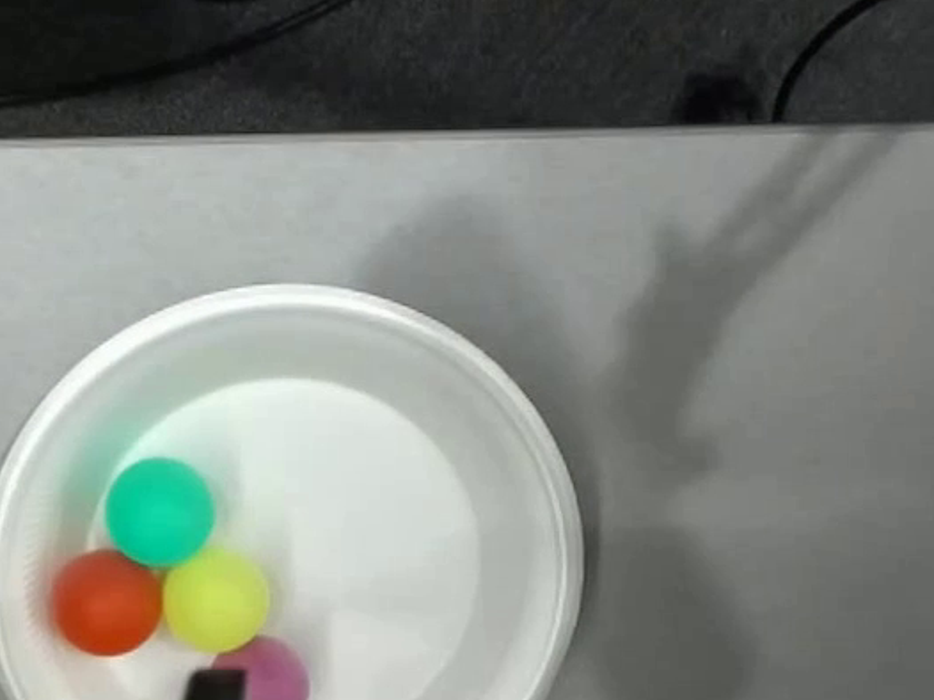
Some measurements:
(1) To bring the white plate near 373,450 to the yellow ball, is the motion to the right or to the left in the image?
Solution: left
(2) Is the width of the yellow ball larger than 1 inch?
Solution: yes
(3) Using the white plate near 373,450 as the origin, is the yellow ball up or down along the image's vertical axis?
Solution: down
